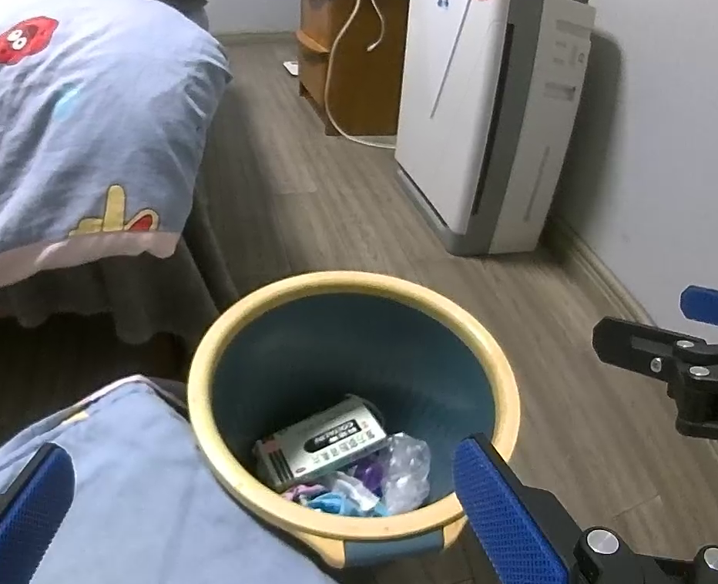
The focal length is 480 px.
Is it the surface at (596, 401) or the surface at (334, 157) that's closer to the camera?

surface at (596, 401)

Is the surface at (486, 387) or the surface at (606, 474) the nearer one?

surface at (486, 387)

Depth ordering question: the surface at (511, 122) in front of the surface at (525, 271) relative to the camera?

Yes.

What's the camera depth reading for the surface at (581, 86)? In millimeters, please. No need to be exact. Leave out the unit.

798

